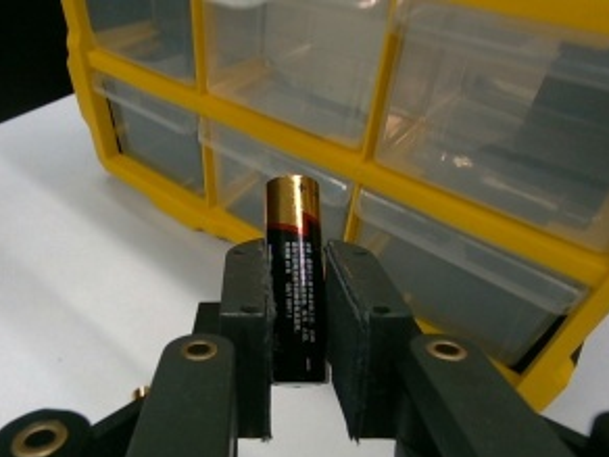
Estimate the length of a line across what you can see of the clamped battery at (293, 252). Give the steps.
Actual span ≈ 4.2 cm
Edge pixels: (290, 176), (300, 382)
Span in the image = √((300 - 290)² + (382 - 176)²) = 206 px
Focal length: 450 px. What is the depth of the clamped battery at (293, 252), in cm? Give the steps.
Depth = focal length × actual span / span in the image = 450 × 4.2 / 206 = 9.2 cm
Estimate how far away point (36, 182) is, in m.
0.427
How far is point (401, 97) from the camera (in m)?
0.212
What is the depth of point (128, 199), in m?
0.410
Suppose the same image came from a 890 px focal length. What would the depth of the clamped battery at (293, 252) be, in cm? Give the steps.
Depth = focal length × actual span / span in the image = 890 × 4.2 / 206 = 18.1 cm
